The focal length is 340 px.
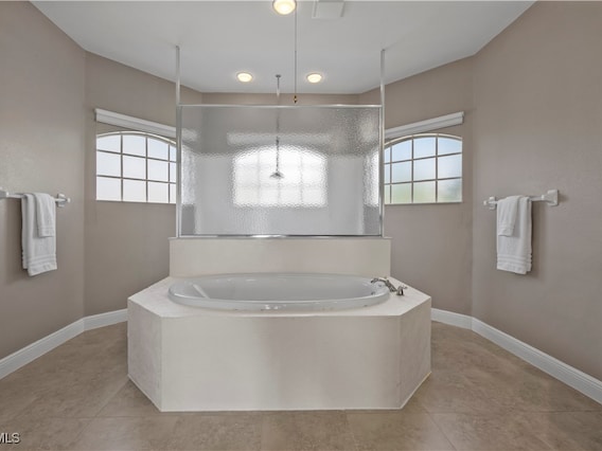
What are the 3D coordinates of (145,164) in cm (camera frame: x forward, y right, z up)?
(326, -153, 60)

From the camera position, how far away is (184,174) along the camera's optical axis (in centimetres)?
264

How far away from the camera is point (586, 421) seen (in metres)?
1.69

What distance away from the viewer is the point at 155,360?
1.68m

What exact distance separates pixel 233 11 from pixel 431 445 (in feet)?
8.98

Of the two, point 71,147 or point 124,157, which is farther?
point 124,157

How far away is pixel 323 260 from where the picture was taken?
8.85 feet

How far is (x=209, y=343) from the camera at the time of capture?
1.65 meters

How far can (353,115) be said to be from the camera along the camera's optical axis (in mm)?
2742

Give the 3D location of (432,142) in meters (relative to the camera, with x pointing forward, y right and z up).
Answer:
(3.33, 1.27, 0.81)

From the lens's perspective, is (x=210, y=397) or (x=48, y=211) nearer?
(x=210, y=397)

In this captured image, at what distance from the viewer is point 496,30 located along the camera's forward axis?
263 cm

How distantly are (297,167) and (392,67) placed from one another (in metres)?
1.40

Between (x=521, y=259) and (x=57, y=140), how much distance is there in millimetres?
3454

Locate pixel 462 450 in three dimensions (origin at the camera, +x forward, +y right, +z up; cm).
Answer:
(145, 68, -95)

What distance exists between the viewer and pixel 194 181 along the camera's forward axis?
8.70ft

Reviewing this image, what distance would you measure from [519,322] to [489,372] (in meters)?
0.55

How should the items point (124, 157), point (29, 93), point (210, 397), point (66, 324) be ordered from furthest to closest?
1. point (124, 157)
2. point (66, 324)
3. point (29, 93)
4. point (210, 397)

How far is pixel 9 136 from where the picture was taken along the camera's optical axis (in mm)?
2028

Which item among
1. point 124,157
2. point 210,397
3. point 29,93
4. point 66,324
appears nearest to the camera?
point 210,397

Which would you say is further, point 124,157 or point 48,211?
point 124,157

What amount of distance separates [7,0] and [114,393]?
2460mm

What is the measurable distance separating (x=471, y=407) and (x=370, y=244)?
1.27 m
